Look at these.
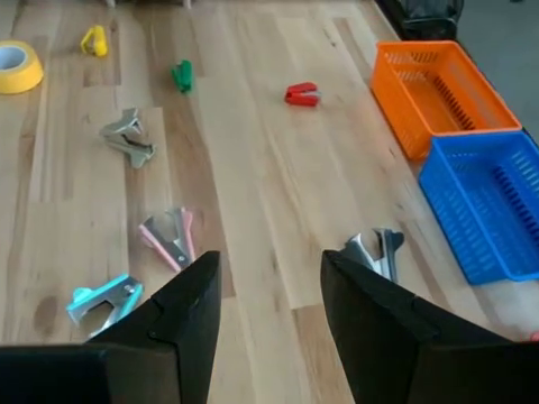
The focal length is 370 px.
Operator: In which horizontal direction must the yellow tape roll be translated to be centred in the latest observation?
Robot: right
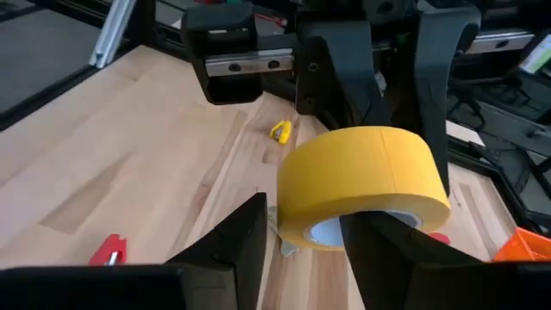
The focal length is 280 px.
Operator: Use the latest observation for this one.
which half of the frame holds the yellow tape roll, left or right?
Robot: right
